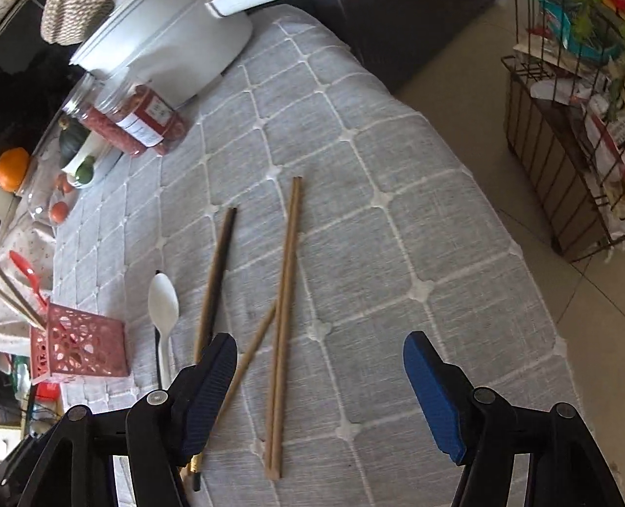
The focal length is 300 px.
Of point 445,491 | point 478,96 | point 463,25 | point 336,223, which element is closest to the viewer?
point 445,491

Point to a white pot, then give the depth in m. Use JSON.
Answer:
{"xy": [163, 38], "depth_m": 0.248}

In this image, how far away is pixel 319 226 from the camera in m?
0.221

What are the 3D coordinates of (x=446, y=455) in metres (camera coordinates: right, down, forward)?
(0.078, 0.119, 0.135)

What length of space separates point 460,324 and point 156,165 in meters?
0.374

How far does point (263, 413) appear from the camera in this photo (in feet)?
0.633

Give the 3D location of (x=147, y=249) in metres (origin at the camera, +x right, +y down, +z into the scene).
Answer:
(-0.183, -0.006, 0.299)

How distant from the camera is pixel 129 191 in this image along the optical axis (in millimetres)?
352

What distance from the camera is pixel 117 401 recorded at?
258 mm

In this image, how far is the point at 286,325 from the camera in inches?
8.06

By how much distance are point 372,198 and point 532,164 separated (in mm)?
363

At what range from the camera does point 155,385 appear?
24.0 centimetres

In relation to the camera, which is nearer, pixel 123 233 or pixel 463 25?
pixel 123 233

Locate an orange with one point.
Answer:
(11,167)

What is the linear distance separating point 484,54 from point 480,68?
0.069 meters

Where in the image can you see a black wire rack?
(579, 121)

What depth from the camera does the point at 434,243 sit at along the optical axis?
18.1cm

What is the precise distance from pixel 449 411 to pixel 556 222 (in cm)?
45.1

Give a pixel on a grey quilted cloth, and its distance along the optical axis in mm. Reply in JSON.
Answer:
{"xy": [369, 189], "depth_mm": 213}

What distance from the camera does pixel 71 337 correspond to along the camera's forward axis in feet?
0.693

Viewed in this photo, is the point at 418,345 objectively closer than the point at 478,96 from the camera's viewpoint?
Yes
